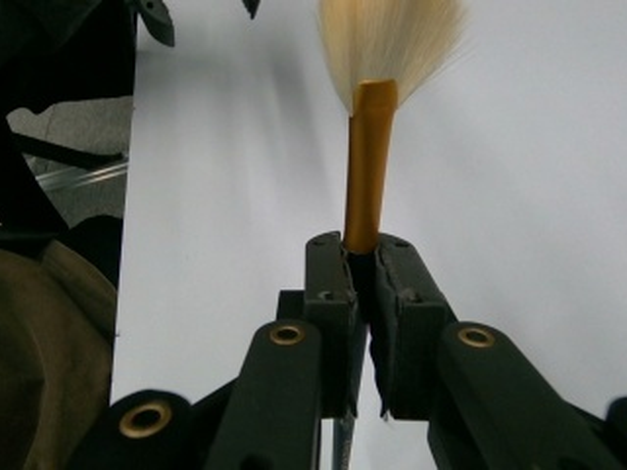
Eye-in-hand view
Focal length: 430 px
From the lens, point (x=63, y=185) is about 1.241 metres away.
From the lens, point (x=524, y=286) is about 0.206 metres away.
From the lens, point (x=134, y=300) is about 0.252 metres away.
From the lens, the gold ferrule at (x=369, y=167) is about 0.085 metres away.
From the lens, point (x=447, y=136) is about 0.269 metres away.
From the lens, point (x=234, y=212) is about 0.273 metres away.
